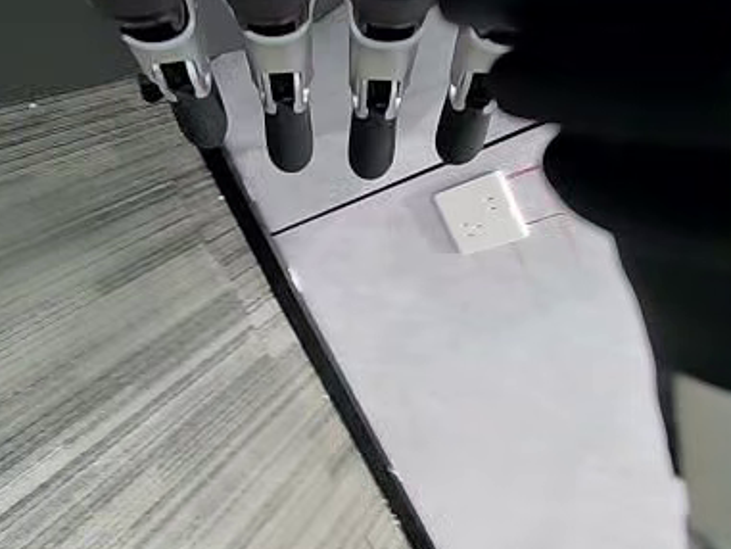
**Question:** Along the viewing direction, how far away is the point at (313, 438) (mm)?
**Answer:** 909

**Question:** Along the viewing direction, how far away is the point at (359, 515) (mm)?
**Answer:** 954

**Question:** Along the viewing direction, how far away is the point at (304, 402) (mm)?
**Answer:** 907

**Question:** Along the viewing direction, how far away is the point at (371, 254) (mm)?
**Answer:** 854

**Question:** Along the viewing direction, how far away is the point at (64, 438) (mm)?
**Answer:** 642

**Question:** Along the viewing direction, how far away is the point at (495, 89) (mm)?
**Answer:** 73

